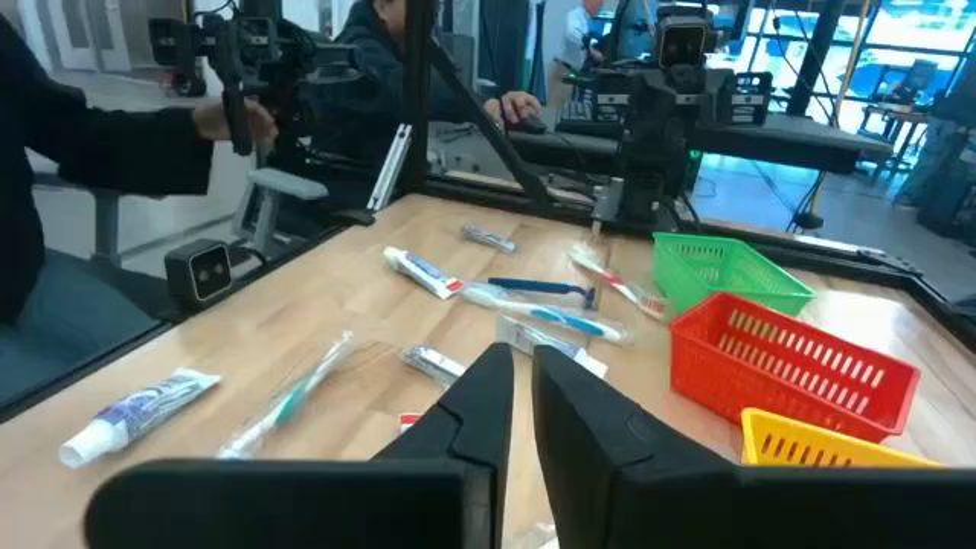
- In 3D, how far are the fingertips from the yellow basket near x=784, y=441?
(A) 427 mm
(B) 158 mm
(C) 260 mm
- (C)
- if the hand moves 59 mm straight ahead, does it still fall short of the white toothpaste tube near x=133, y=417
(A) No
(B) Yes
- (B)
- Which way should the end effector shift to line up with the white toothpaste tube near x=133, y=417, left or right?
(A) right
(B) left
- (B)
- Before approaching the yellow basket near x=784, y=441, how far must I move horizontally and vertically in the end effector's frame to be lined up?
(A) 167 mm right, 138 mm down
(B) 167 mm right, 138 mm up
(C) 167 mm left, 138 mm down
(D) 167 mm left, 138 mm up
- (A)
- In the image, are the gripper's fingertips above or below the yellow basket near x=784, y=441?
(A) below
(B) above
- (B)
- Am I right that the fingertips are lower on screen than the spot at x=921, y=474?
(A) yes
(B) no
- (B)
